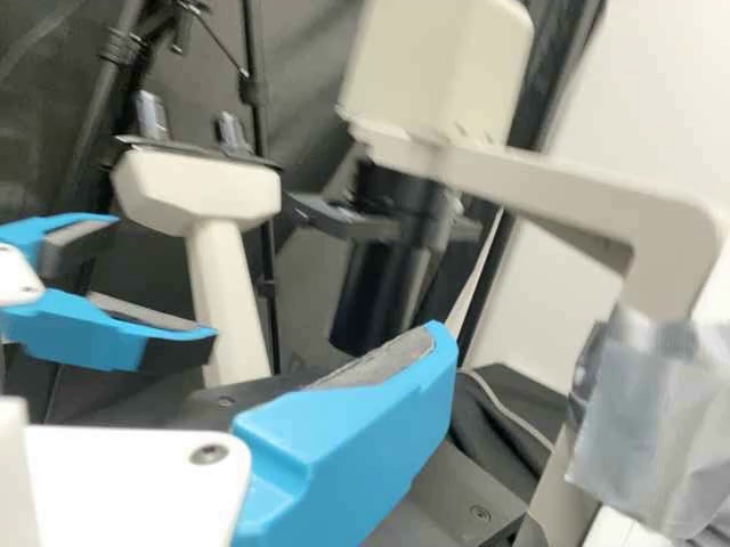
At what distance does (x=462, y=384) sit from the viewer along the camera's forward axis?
881 millimetres

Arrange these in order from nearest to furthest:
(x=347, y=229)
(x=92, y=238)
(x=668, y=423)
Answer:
1. (x=668, y=423)
2. (x=347, y=229)
3. (x=92, y=238)

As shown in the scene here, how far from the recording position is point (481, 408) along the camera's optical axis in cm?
80.9

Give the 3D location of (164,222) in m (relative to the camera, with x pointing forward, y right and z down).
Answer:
(0.429, -0.176, -0.043)

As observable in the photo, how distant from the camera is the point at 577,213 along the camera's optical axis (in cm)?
19.2

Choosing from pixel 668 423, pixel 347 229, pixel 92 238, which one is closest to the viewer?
pixel 668 423

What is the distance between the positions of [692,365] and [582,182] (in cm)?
7.5

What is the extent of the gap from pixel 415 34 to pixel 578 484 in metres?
0.199

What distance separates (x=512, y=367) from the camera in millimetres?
1027

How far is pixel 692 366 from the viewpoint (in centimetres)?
15.7

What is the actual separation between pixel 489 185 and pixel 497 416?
2.082ft

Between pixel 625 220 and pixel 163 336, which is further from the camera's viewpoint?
pixel 163 336

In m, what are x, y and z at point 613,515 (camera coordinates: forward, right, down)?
(0.162, 0.078, 0.078)

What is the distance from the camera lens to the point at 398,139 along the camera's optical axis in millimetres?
246

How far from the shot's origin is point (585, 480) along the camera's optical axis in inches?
6.74

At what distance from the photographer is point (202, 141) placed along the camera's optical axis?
810mm

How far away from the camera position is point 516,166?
0.210m

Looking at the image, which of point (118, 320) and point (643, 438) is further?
point (118, 320)

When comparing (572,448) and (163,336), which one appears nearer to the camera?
(572,448)

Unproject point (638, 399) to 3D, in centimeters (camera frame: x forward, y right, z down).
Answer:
(16.4, 8.7, 4.1)

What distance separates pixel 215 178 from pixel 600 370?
35.9cm

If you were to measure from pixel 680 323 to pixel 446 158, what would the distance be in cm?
11.9

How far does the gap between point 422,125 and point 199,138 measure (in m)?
0.660
